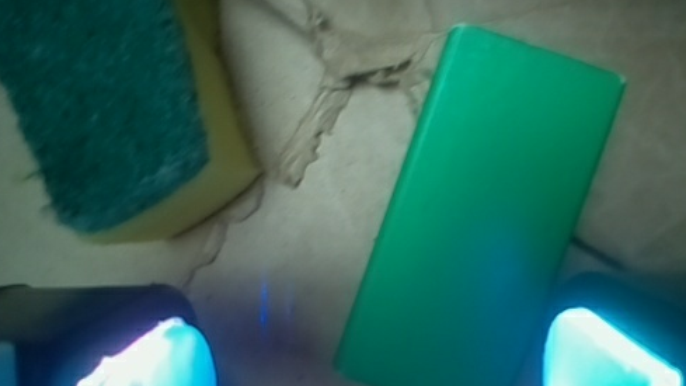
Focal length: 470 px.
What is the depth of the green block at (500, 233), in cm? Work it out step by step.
Physical size ≈ 2.8 cm
Endpoints: (393, 195), (562, 255)
Size in the image = √((562 − 393)² + (255 − 195)²) = 179 px
Distance from the camera = focal length × physical size ÷ size in the image = 470 × 2.8 ÷ 179 = 7.4 cm
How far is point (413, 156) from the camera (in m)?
0.07
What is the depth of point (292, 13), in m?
0.08
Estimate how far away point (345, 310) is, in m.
0.09
